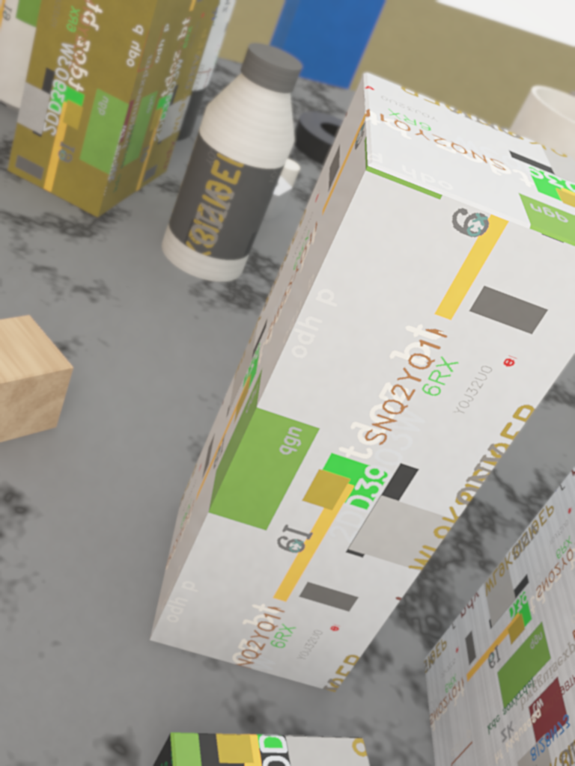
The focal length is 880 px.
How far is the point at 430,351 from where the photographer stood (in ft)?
0.76

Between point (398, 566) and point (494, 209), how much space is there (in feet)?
0.40

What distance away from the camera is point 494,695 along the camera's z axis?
11.31 inches

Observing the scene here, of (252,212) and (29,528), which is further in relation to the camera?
(252,212)

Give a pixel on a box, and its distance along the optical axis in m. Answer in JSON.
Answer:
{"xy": [373, 385], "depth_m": 0.238}

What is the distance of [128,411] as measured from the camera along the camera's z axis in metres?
0.40

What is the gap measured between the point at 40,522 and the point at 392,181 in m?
0.20

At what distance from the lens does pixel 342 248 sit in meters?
0.21

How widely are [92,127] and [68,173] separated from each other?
1.33 inches

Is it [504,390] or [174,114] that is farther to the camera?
[174,114]

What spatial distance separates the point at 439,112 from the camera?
254 mm

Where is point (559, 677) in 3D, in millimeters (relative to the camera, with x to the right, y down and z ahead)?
(79, 86, 256)

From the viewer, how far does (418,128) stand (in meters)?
0.23

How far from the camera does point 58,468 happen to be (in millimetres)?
355

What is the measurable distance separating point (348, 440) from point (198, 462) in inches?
4.45

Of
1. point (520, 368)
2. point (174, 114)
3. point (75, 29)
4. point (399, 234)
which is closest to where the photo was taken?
point (399, 234)

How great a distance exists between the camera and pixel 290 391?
241 mm

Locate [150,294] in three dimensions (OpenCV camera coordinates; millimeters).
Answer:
(-75, -48, 476)
